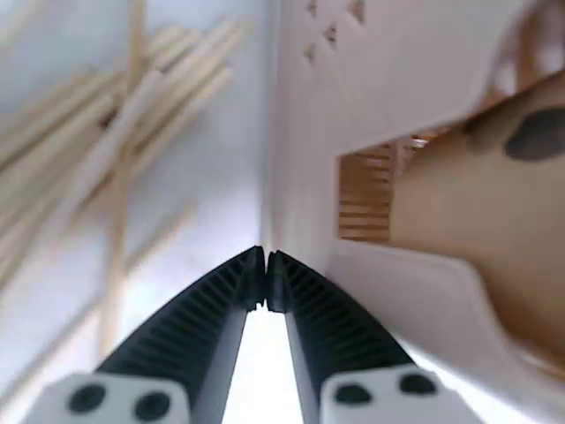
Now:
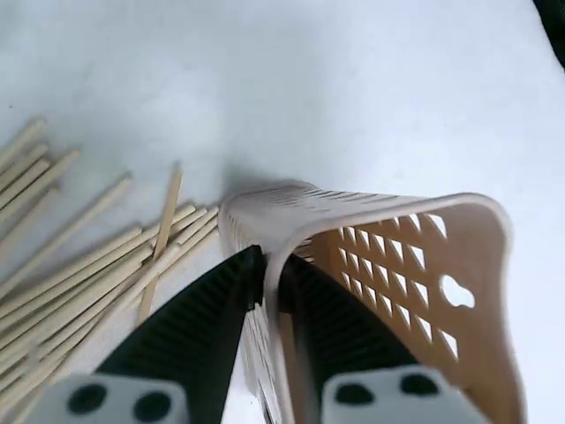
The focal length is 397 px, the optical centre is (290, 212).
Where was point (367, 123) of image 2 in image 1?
out of view
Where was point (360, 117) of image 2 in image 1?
out of view
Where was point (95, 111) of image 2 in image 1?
out of view
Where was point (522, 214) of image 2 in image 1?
out of view
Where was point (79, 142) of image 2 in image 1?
out of view
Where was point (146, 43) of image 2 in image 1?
out of view
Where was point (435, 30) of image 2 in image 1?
out of view
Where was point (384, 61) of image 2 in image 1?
out of view
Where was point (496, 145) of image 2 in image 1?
out of view
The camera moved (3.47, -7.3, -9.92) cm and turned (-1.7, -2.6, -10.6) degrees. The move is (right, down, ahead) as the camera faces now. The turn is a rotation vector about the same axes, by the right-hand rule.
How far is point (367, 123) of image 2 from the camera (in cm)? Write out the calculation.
Match in image 1: out of view, so can't triangulate
Depth by eye ≈ 27.4 cm
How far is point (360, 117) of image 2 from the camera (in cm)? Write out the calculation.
Match in image 1: out of view, so can't triangulate
Depth by eye ≈ 27.2 cm
